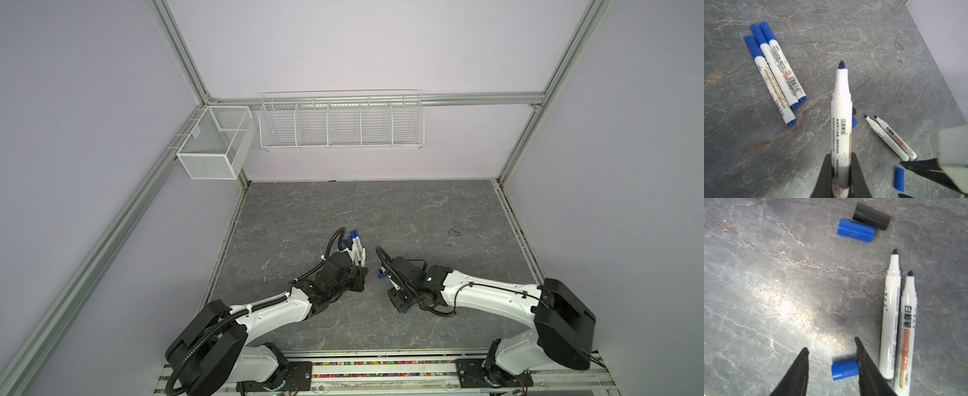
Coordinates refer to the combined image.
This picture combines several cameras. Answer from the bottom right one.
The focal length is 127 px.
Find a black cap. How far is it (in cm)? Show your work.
Position in the image: (871, 216)
Edges: (854, 211), (888, 224)
Span in the image = sqrt((888 - 854)^2 + (224 - 211)^2) = 36 px
True span ≈ 3.3 cm
Depth = focal length * true span / span in the image = 127 * 3.3 / 36 = 11.6 cm
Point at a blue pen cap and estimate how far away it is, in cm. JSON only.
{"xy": [843, 369], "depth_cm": 13.4}
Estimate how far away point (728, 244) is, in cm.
13.5
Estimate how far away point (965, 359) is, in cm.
13.6
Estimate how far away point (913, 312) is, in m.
0.121
